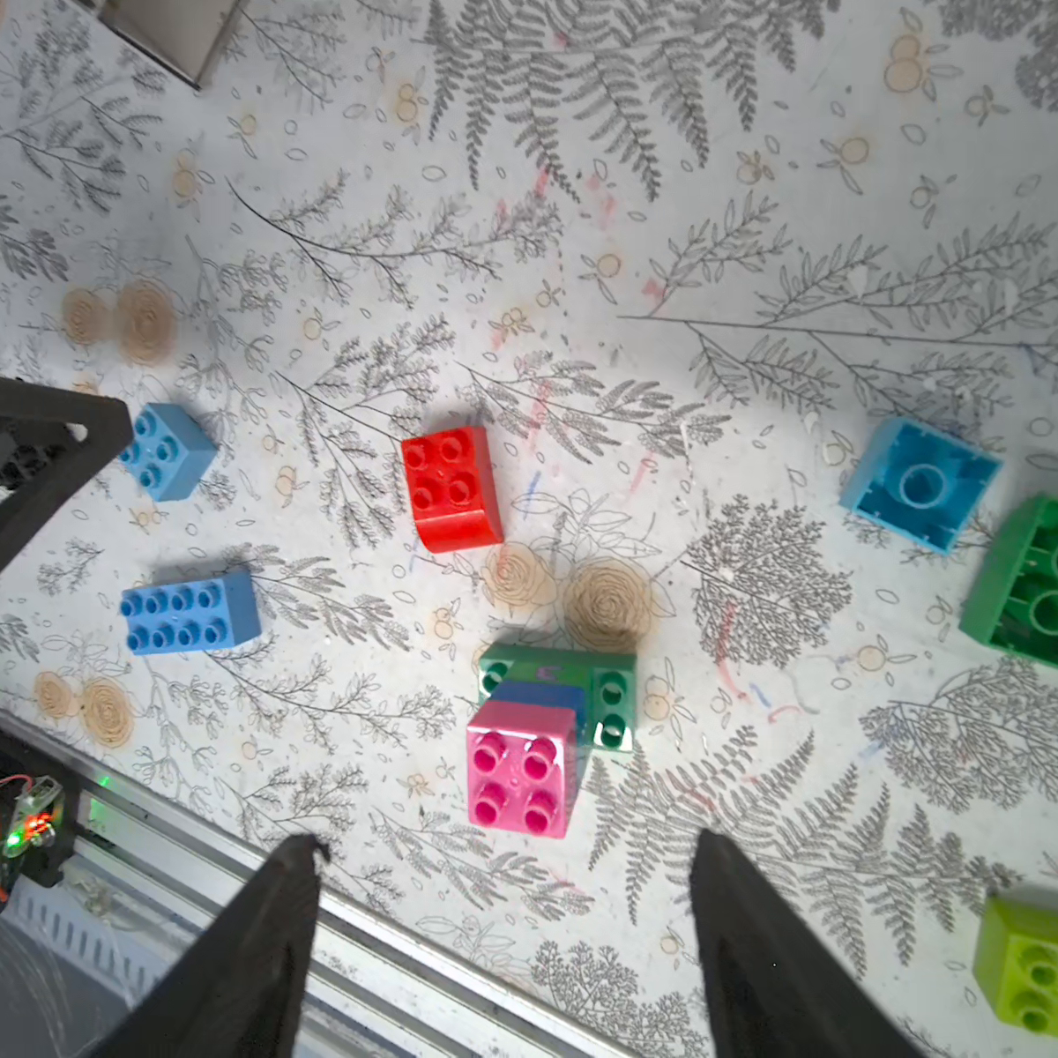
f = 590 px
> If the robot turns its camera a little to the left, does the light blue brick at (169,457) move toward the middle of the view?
Yes
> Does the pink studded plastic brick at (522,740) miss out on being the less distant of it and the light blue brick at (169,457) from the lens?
No
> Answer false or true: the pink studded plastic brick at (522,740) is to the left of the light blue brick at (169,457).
False
